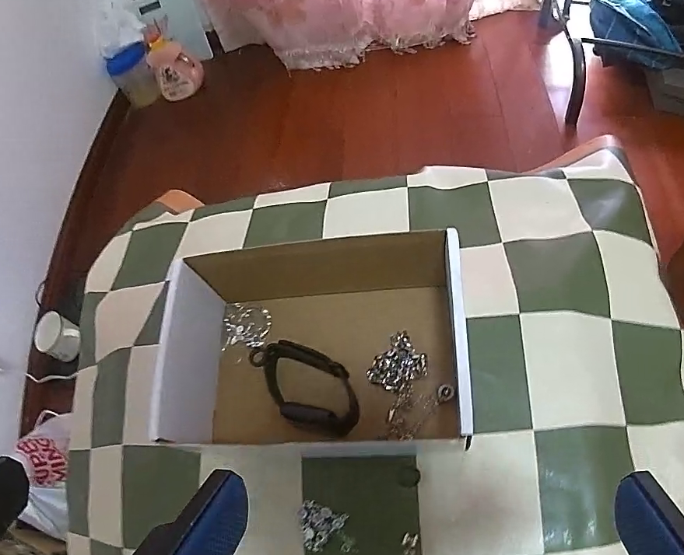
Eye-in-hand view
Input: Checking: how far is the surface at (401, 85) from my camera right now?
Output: 114.4 cm
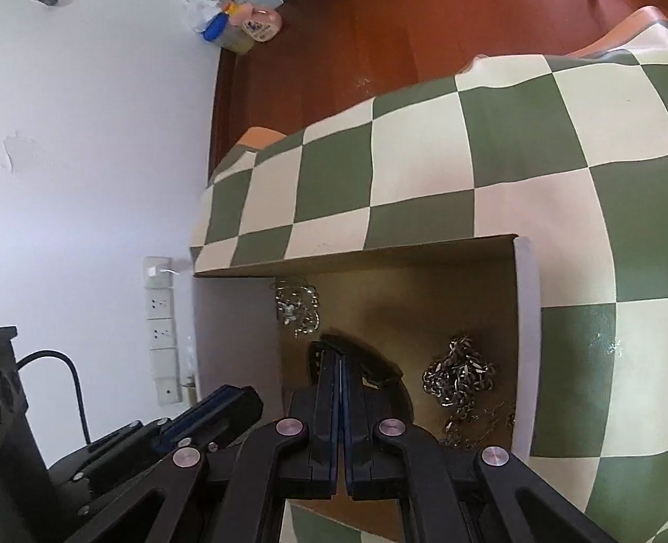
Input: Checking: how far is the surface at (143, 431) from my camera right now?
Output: 14.7 cm
